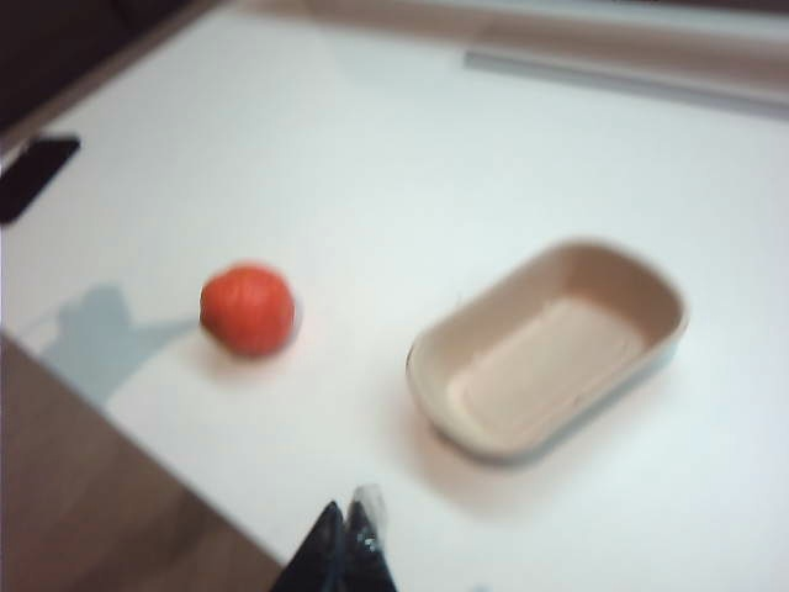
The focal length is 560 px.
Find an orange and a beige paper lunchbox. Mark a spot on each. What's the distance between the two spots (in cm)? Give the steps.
Orange: pixel (248, 307), depth ≈ 42.7 cm
Beige paper lunchbox: pixel (584, 315), depth ≈ 42.9 cm
Gap across the image ≈ 25.7 cm
Depth gap = 42.9 - 42.7 = 0.2 cm
Straight-line distance = √(gap across the image² + depth gap²) = √(25.7² + 0.2²) = 25.7 cm
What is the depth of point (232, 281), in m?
0.434
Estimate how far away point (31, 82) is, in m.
2.098
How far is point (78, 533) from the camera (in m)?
1.214
